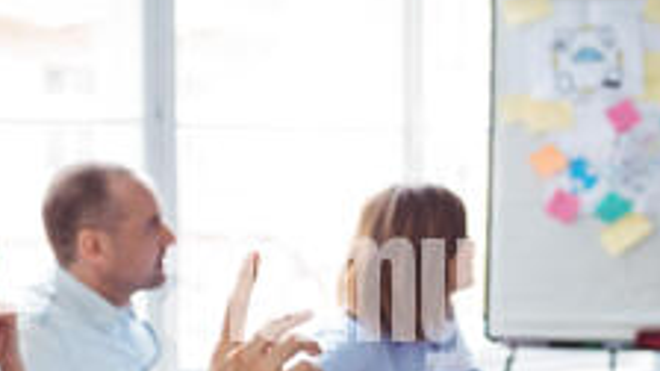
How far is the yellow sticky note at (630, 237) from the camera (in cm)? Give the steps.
Edge pixels: (603, 246), (649, 219)
Real size ≈ 13.7 cm
Apparent size = √((649 - 603)² + (246 - 219)²) = 53 px
Focal length ≈ 1050 px
Depth = focal length · real size / apparent size = 1050 · 13.7 / 53 = 271.4 cm
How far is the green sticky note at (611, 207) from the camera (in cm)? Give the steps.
Edge pixels: (594, 209), (633, 209)
Real size ≈ 10.0 cm
Apparent size = 633 - 594 = 39 px
Depth = focal length · real size / apparent size = 1050 · 10.0 / 39 = 269.2 cm
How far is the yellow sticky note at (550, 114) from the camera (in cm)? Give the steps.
Edge pixels: (528, 116), (573, 116)
Real size ≈ 11.6 cm
Apparent size = 573 - 528 = 45 px
Depth = focal length · real size / apparent size = 1050 · 11.6 / 45 = 270.7 cm
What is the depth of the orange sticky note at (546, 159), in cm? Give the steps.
Edge pixels: (529, 161), (568, 161)
Real size ≈ 9.8 cm
Apparent size = 568 - 529 = 39 px
Depth = focal length · real size / apparent size = 1050 · 9.8 / 39 = 263.8 cm
